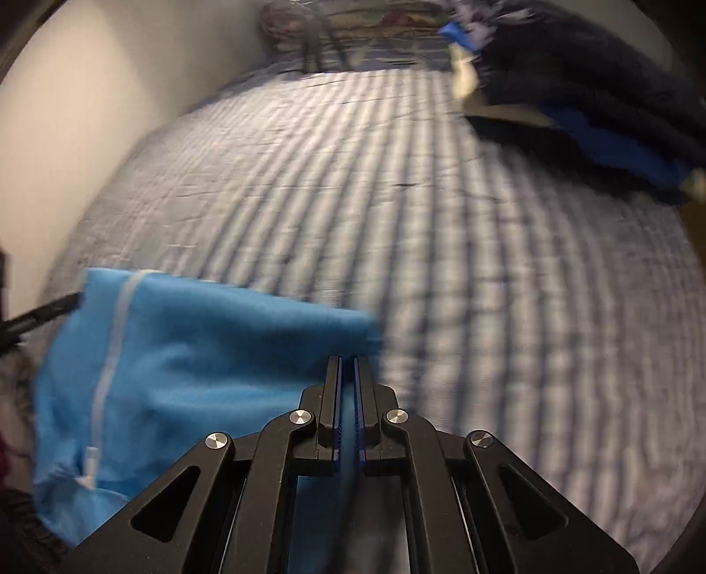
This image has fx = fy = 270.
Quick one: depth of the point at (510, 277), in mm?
roughly 166 millimetres
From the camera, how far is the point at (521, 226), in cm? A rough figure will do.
roughly 18 centimetres
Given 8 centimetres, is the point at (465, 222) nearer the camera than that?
no
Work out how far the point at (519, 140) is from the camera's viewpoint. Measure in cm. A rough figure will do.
roughly 24 centimetres
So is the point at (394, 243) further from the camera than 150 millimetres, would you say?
yes
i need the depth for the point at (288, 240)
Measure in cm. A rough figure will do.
roughly 22 centimetres
